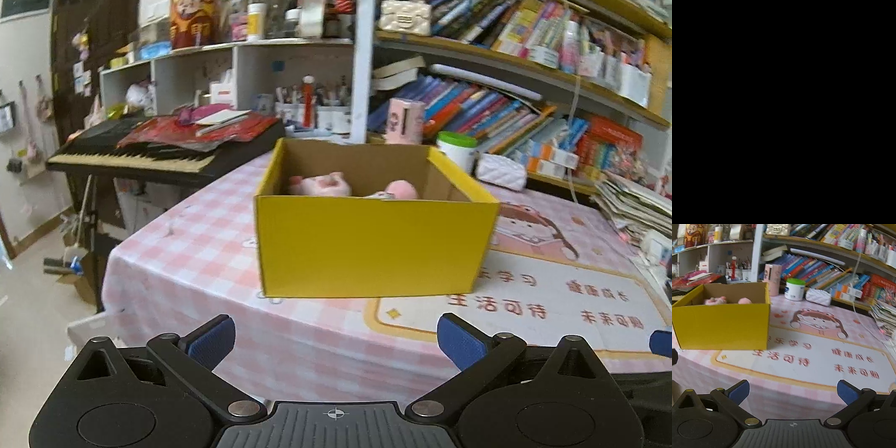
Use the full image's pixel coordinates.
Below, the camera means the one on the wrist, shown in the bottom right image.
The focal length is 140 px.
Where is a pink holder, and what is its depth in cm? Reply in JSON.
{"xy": [772, 280], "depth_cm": 62.7}
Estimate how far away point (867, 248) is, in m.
0.53
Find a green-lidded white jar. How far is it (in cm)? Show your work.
Position in the image: (794, 289)
Edges: (784, 288), (804, 291)
Size in the image = sqrt((804 - 784)^2 + (291 - 288)^2) = 20 px
Physical size ≈ 9.6 cm
Distance from the camera = focal length * physical size / size in the image = 140 * 9.6 / 20 = 67.2 cm
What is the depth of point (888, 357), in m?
0.41
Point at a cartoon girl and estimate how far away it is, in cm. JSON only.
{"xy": [816, 323], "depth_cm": 50.6}
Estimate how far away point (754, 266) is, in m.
0.67
